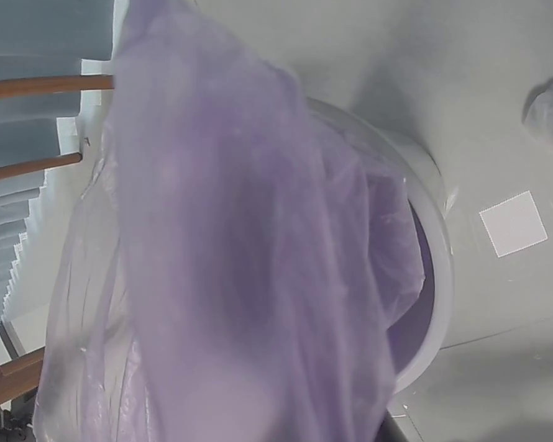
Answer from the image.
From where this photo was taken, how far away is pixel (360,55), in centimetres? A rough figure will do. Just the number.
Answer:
36
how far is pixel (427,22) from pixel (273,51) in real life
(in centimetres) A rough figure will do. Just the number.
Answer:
22
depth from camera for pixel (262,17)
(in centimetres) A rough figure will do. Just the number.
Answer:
43
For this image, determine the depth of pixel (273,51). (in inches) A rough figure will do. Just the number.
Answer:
17
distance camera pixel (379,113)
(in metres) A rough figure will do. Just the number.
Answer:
0.37
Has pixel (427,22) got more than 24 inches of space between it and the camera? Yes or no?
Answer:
no
